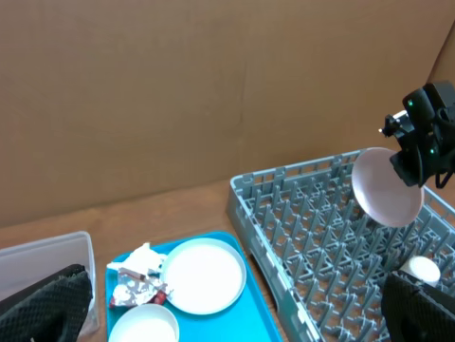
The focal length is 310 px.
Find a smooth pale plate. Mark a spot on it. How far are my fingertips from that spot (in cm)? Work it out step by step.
Where the fingertips would meet: at (233, 281), depth ~ 9.5 cm
Smooth pale plate: at (203, 274), depth ~ 68.7 cm
Ahead = object depth - fingertip depth = 68.7 - 9.5 = 59.2 cm
Right of the fingertips ~ -7.4 cm
Down from the fingertips ~ 19.4 cm
Straight-line distance = sqrt(ahead**2 + right**2 + down**2) = sqrt(59.2**2 + (-7.4)**2 + 19.4**2) = 62.7 cm
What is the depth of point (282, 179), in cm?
85.9
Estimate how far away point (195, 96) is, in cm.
74.2
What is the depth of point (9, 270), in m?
0.616
